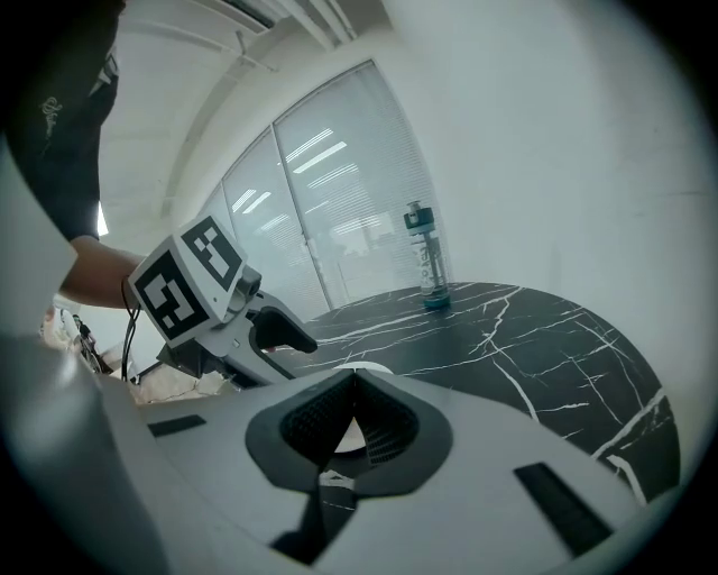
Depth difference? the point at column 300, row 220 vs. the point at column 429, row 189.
44 cm.
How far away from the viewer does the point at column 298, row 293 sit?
169 cm.
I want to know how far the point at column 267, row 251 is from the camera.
168 cm.
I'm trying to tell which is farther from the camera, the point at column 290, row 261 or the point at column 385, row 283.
The point at column 290, row 261.
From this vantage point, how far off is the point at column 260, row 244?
169 cm.
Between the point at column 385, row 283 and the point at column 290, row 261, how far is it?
96 cm.
